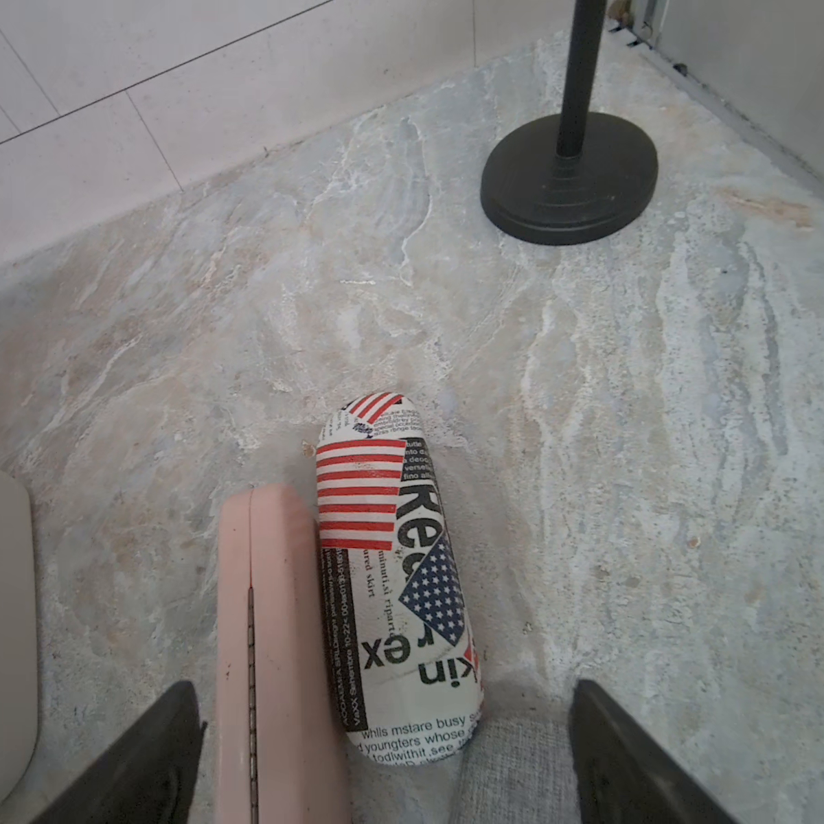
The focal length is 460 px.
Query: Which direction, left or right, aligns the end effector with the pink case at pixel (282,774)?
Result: left
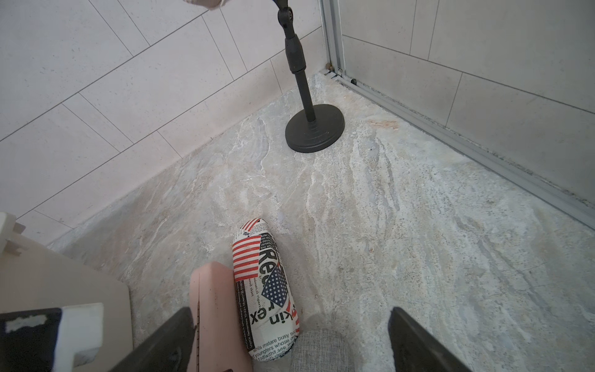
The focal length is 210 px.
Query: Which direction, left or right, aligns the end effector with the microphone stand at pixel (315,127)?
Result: right
